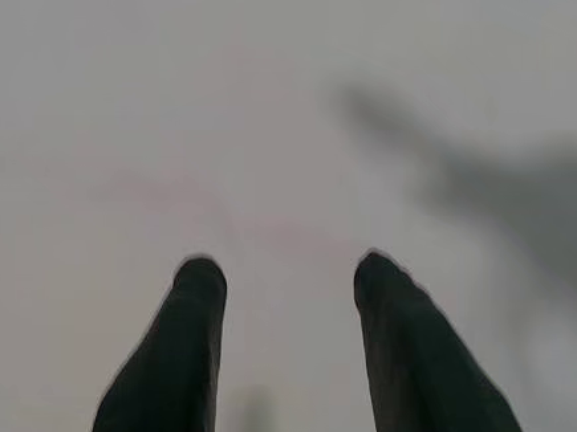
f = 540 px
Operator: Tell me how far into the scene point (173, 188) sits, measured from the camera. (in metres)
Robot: Its depth is about 0.284 metres.
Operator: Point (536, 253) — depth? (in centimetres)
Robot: Point (536, 253) sits about 27.1 centimetres away.
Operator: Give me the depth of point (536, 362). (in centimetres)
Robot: 24.3 centimetres.
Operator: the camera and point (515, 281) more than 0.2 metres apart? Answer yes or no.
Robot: yes
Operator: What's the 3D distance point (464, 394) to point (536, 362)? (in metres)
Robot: About 0.199 metres, straight-line.
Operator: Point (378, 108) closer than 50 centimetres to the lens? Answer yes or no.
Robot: yes
